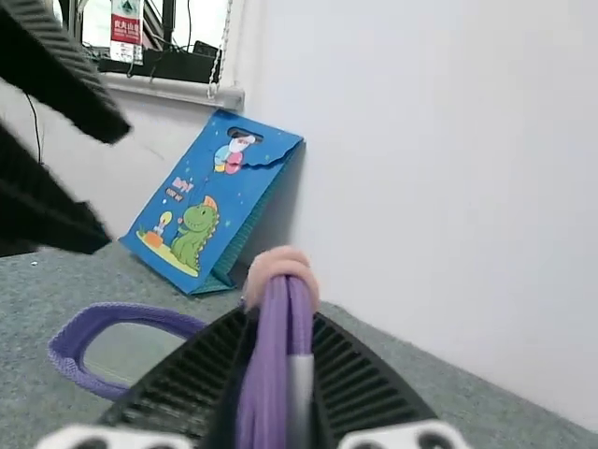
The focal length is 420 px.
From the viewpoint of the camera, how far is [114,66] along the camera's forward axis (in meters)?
0.859

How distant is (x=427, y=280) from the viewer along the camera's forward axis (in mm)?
516

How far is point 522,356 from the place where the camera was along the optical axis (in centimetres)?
46.2

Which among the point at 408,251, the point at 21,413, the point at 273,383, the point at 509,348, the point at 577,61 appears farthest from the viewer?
the point at 408,251

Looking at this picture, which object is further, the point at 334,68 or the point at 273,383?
the point at 334,68

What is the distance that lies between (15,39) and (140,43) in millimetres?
861

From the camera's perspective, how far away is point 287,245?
2.104 feet

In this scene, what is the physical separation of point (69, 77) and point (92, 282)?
1.564 ft

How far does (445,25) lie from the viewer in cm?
47.6

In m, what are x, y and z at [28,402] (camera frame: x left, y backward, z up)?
(0.224, -0.336, -0.142)

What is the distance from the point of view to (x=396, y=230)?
534 millimetres

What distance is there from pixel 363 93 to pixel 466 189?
0.181 m

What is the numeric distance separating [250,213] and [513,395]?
0.380 m

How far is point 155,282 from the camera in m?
0.583

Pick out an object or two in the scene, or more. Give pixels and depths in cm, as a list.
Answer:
- green dinosaur [194,233]: 59.8 cm
- purple pen [277,351]: 10.2 cm

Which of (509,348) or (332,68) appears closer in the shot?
(509,348)

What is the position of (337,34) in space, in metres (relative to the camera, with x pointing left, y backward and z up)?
(-0.039, -0.557, 0.251)

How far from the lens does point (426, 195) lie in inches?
19.94
